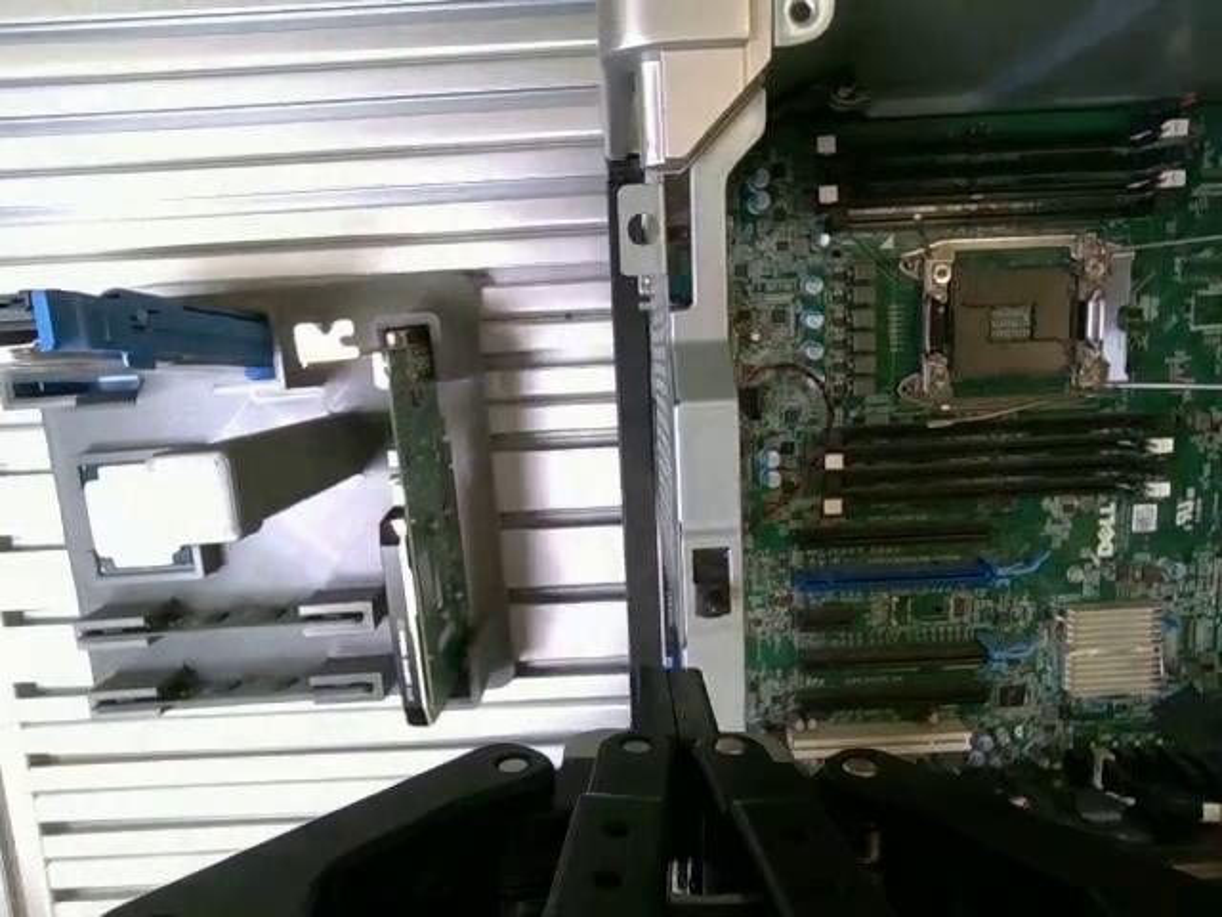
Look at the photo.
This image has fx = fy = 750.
Query: Looking at the picture, what's the actual width of the square chip near (x=1012, y=314), in centimeters? Leave out the unit.
Result: 5.5
Query: In this picture, how far from the camera is the square chip near (x=1012, y=314), in centimeters? Leave out the unit.
Result: 34.1
